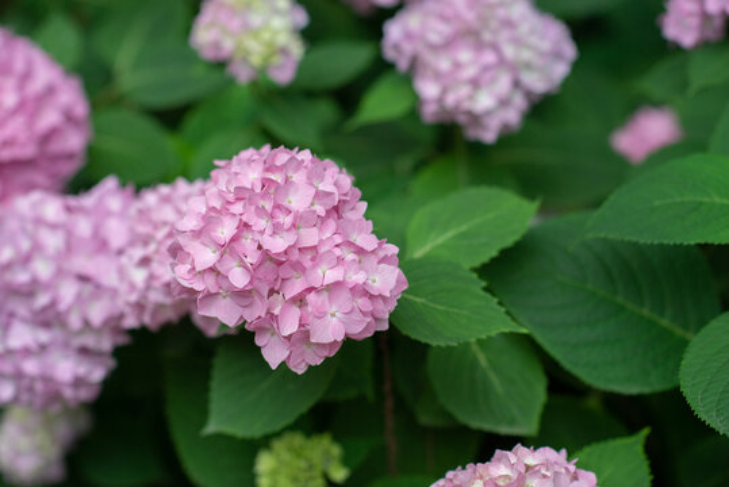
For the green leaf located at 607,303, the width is 3.7 inches.
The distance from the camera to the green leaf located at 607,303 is 33.5 inches.
